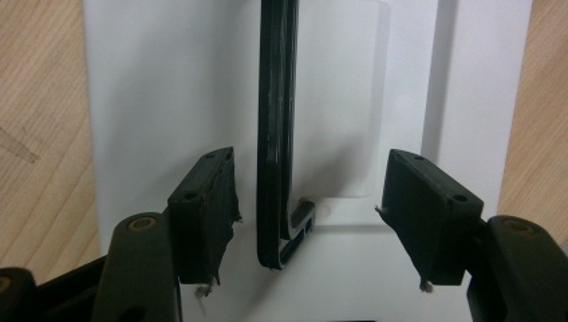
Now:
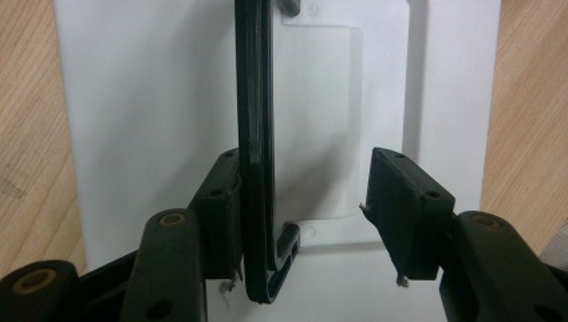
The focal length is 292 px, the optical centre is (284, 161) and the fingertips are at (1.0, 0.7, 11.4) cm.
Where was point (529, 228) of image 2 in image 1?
[546, 224]
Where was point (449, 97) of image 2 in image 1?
[474, 86]
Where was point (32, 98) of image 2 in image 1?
[51, 61]
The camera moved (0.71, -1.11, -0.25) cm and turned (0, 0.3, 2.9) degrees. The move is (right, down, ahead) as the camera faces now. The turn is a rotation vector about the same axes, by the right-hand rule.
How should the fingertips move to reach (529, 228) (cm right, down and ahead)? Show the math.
Same point in image 1: (546, 224)
Lens distortion: small
Without the rotation = (546, 224) rotated by (0, -0.3, -2.9) degrees = (546, 210)
Shift in y = 210 - 228 = -18 px
Pixels from centre = 210 - 161 = 49 px
Depth = (focal length · move down - pixels from centre · move ahead) / shift = (292 · (-1.11) - 49 · (-0.25)) / (-18) = (-324.12 - (-12.25)) / (-18) = -311.87 / (-18) = 17.3 cm
Right of the camera ≈ 14.7 cm
Down from the camera ≈ 4.0 cm
From the fingertips = (right, down, depth) - fingertips = (14.7, 4.0, 17.3) - (1.0, 0.7, 11.4) = (13.7, 3.3, 5.9) cm
Would the fingertips close on that exact spot? no
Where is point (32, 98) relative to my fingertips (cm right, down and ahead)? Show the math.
Same point in image 1: (51, 61)
Lens distortion: small
Without the rotation = (51, 61) rotated by (0, -0.3, -2.9) degrees = (44, 73)
Shift in y = 73 - 98 = -25 px
Pixels from centre = 73 - 161 = -88 px
Depth = (focal length · move down - pixels from centre · move ahead) / shift = (292 · (-1.11) - (-88) · (-0.25)) / (-25) = (-324.12 - 22) / (-25) = -346.12 / (-25) = 13.8 cm
Right of the camera = (x - centre x) · depth / focal length = (32 - 284) · 13.8 / 292 = -11.9 cm
Down from the camera = (y - centre y) · depth / focal length = (98 - 161) · 13.8 / 292 = -3.0 cm
From the fingertips = (right, down, depth) - fingertips = (-11.9, -3.0, 13.8) - (1.0, 0.7, 11.4) = (-12.9, -3.7, 2.4) cm
Would the fingertips close on that exact spot? no
